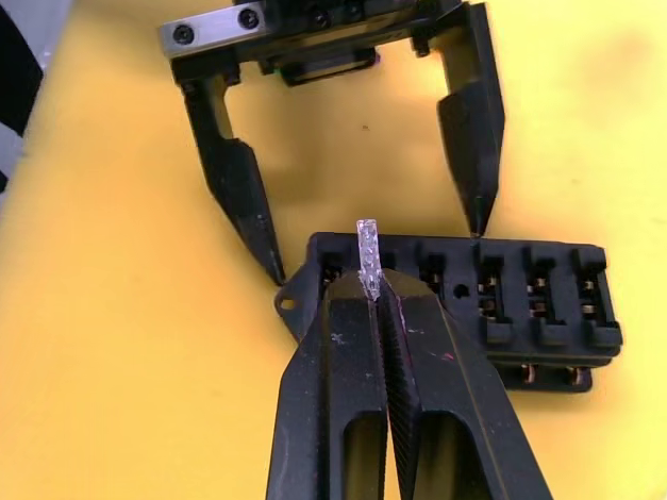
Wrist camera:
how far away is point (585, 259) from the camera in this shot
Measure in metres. about 0.137 m
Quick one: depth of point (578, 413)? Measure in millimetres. about 141 mm
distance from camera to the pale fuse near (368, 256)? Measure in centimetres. about 10.2 cm
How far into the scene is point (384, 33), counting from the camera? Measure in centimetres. about 14.3 cm
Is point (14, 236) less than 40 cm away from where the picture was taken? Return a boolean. true
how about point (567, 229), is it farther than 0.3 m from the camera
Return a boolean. false
